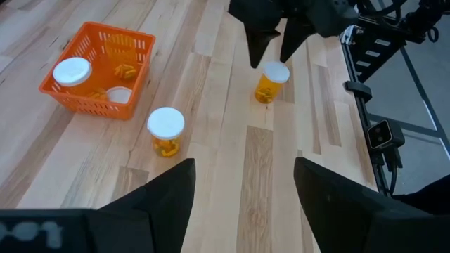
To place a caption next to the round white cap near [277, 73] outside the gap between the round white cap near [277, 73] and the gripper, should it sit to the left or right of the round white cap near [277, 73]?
Right
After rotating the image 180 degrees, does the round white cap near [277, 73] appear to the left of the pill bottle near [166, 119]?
Yes
